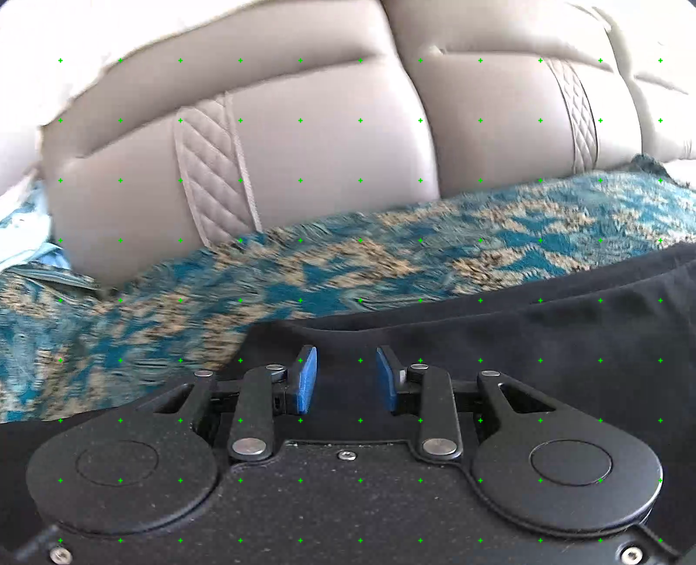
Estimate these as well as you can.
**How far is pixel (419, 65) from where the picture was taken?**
45.6 cm

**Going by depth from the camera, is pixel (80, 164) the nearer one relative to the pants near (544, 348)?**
no

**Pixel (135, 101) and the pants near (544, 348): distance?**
59.2 cm

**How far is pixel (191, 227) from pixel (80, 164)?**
26.3 cm

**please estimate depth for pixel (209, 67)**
38.5 cm

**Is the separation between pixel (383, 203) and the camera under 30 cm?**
no

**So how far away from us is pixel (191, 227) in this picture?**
41.2 cm

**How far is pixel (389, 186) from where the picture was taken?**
46.5 cm

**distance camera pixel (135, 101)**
37.5 cm

